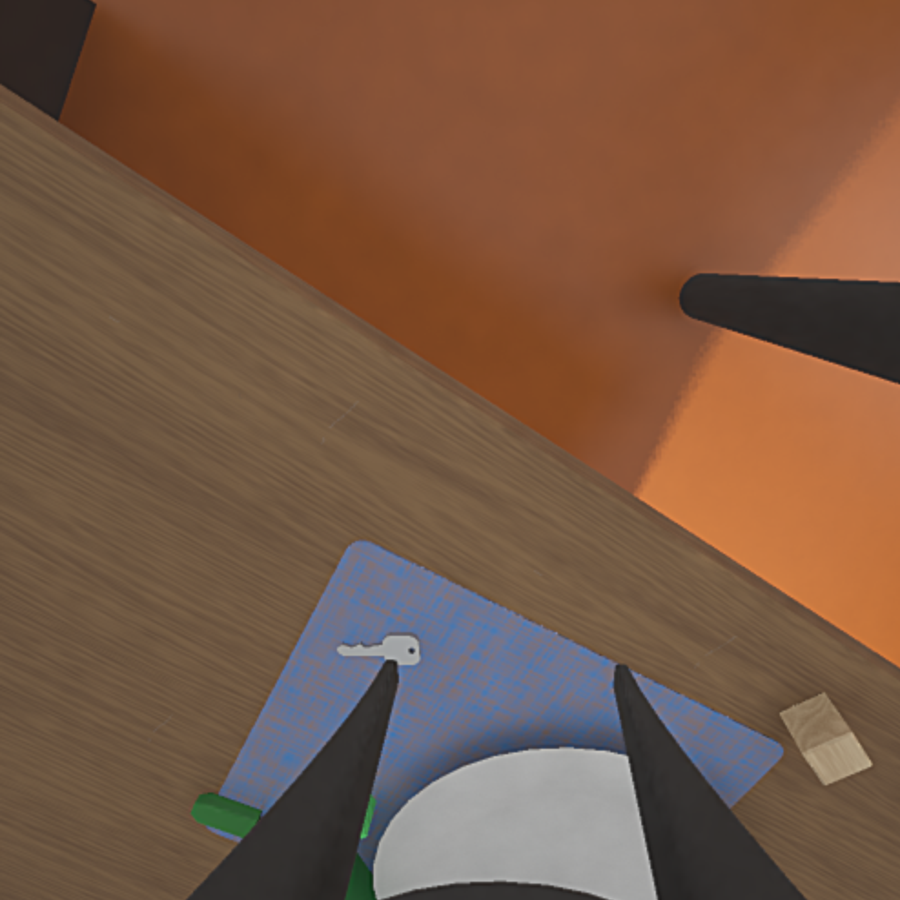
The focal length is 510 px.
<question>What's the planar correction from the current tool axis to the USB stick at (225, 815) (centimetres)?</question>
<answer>Go 17.7 centimeters left and 21.0 centimeters down.</answer>
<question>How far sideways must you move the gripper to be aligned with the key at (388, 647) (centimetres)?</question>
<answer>6.7 centimeters left, approximately.</answer>
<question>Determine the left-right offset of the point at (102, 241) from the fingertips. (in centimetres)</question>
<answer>Close to 17.8 centimeters left.</answer>
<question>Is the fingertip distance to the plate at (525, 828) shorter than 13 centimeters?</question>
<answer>No.</answer>
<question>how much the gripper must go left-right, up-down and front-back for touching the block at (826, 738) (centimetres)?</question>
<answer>16.6 centimeters right, 12.0 centimeters down and 8.1 centimeters forward.</answer>
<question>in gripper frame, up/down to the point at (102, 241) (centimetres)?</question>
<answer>Roughly 12.5 centimeters up.</answer>
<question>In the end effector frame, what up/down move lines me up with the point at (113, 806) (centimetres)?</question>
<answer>22.0 centimeters down relative to the gripper axis.</answer>
